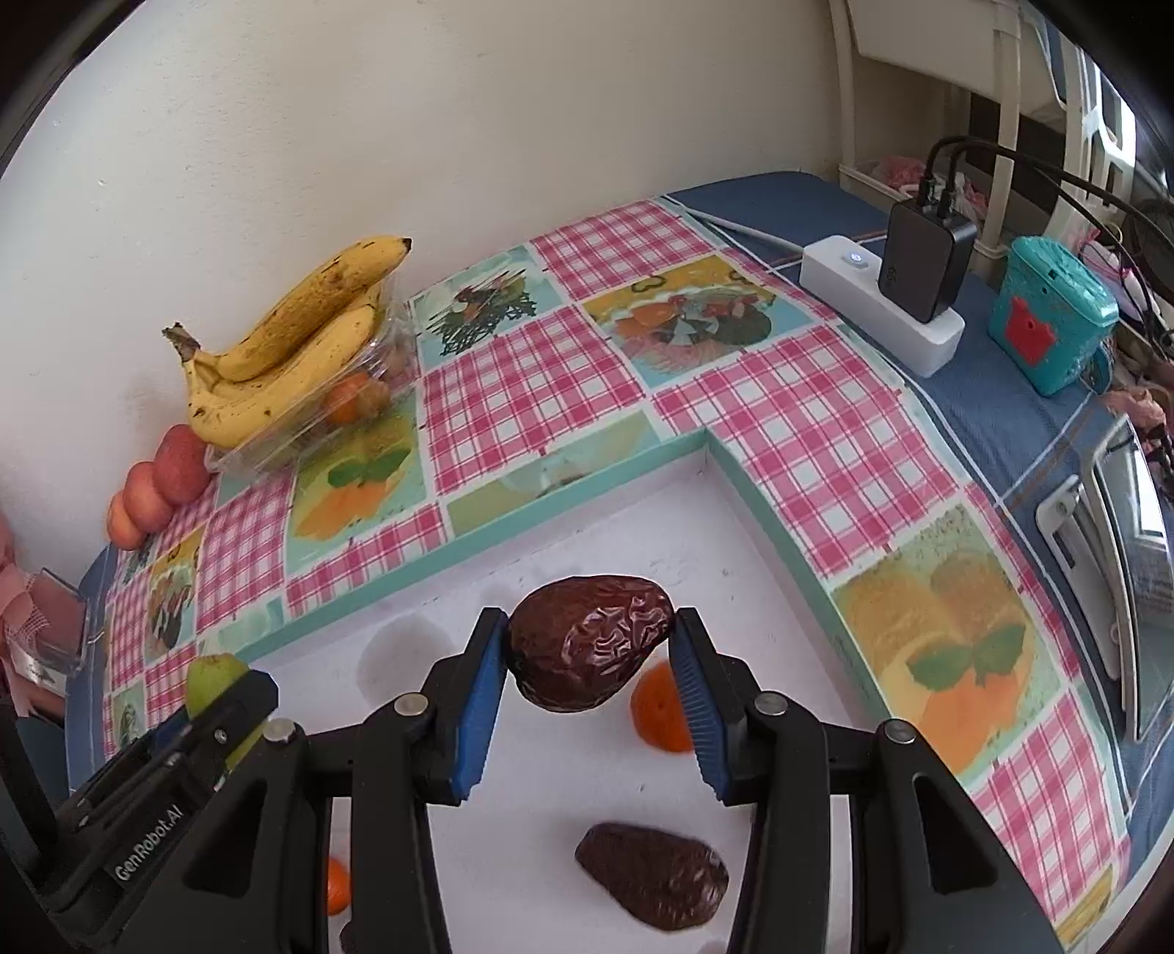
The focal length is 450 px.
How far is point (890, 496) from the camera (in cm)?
17.8
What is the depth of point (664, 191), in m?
0.36
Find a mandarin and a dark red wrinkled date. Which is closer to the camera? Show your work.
Mandarin: pixel (658, 708), depth ≈ 13.6 cm
Dark red wrinkled date: pixel (591, 649), depth ≈ 9.9 cm
Depths: 9.9 < 13.6
Closer: dark red wrinkled date
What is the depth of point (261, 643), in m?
0.19
